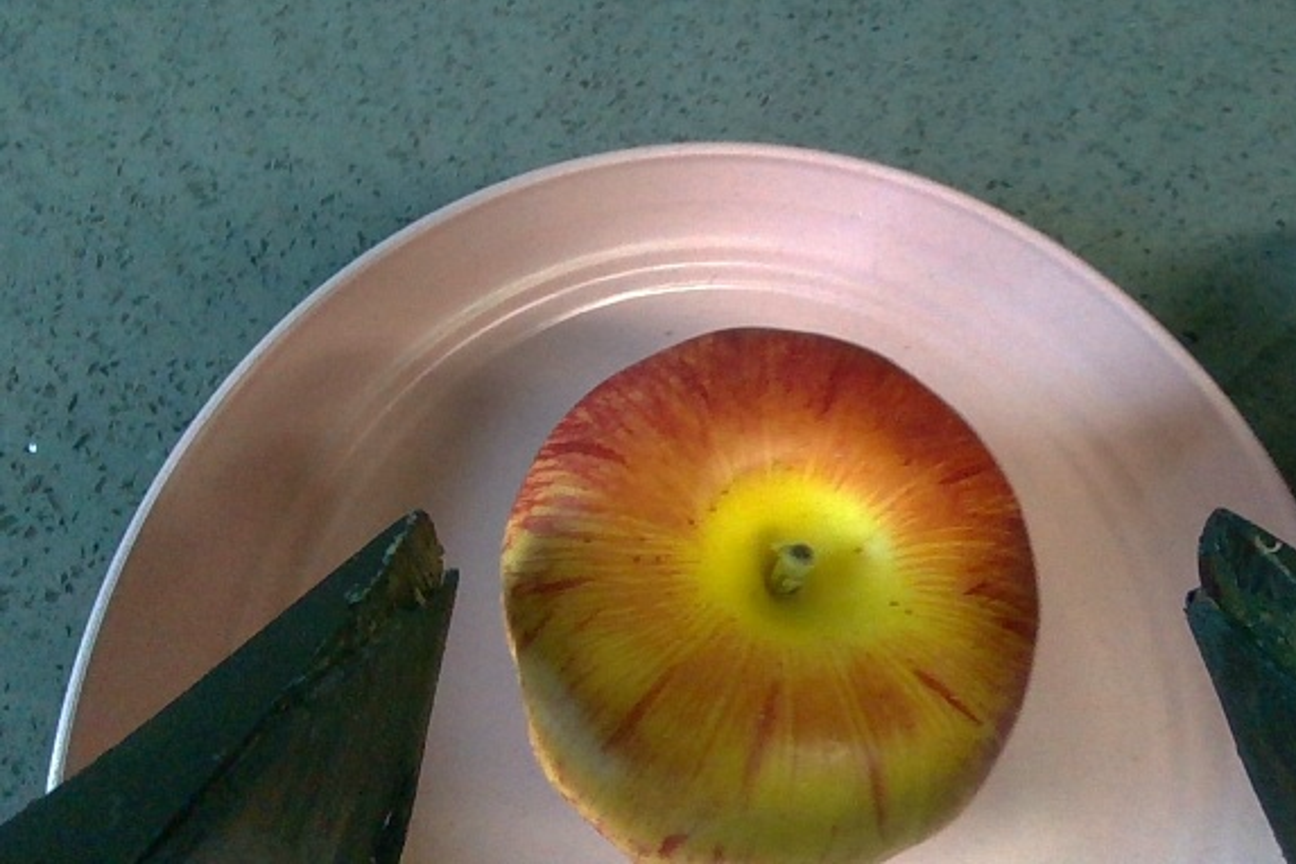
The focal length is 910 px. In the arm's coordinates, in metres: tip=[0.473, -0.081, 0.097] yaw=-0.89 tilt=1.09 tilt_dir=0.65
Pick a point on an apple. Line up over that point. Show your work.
Apple: at (772, 591)
Going straight down, the gripper lands at: (797, 533)
Gap right in the image ≈ -0.003 m
Gap up in the image ≈ -0.007 m
Image right, in the arm's axes = (cos(yaw), sin(yaw)) = (cos(-0.89), sin(-0.89)) = (0.629, -0.777)
Image up, in the arm's axes = (-sin(yaw), cos(yaw)) = (0.777, 0.629)
Move = gap right × image right + gap up × image up = -0.003 × (0.629, -0.777) + (-0.007) × (0.777, 0.629) = (-0.007, -0.002) m
Target = tip + move = (0.473, -0.081) + (-0.007, -0.002) = (0.466, -0.083) m
Length of the move = √((-0.007)² + (-0.002)²) = 0.007 m
Lined up before moving (within 0.02 m)? 0.007 < 0.02, so yes
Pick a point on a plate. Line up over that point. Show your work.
Plate: at (566, 265)
Going straight down, the gripper lands at: (797, 533)
Gap right in the image ≈ -0.037 m
Gap up in the image ≈ 0.070 m
Image right, in the arm's axes = (cos(yaw), sin(yaw)) = (cos(-0.89), sin(-0.89)) = (0.629, -0.777)
Image up, in the arm's axes = (-sin(yaw), cos(yaw)) = (0.777, 0.629)
Move = gap right × image right + gap up × image up = -0.037 × (0.629, -0.777) + 0.070 × (0.777, 0.629) = (0.031, 0.073) m
Target = tip + move = (0.473, -0.081) + (0.031, 0.073) = (0.504, -0.008) m
Length of the move = √(0.031² + 0.073²) = 0.079 m
Lined up before moving (within 0.02 m)? 0.079 ≥ 0.02, so no
